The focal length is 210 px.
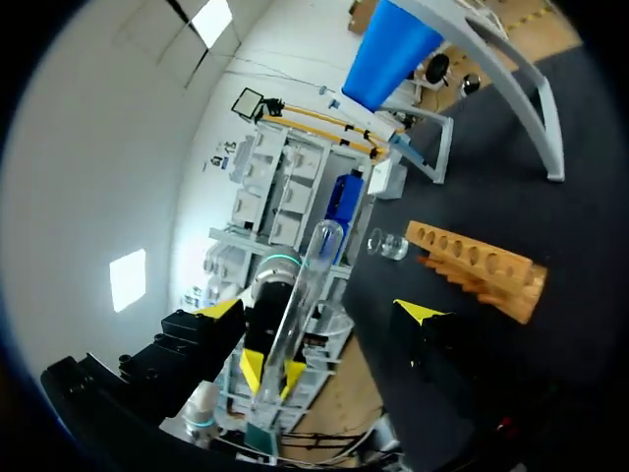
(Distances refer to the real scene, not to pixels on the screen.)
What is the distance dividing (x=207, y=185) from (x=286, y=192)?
124.8cm

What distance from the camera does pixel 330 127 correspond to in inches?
88.34

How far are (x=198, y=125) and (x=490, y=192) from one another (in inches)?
116.12

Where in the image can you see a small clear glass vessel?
(388, 245)

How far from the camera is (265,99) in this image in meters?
1.67

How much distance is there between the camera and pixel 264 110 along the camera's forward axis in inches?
69.45

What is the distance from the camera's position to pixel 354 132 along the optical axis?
2272mm

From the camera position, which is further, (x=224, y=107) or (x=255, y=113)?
(x=224, y=107)

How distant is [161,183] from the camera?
1855 mm

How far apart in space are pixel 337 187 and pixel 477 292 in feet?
7.06

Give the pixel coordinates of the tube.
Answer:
(300,296)

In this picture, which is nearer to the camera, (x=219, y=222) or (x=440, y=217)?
(x=440, y=217)

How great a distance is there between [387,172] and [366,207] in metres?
1.70

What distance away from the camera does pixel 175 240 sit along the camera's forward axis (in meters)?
2.36

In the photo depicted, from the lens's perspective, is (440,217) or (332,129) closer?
(440,217)

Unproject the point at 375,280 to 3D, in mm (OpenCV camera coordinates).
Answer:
(170, 152, 588)

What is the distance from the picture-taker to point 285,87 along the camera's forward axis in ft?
7.08

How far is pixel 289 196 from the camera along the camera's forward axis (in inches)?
69.89

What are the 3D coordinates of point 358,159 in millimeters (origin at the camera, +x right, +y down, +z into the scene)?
(443, -780, 2210)
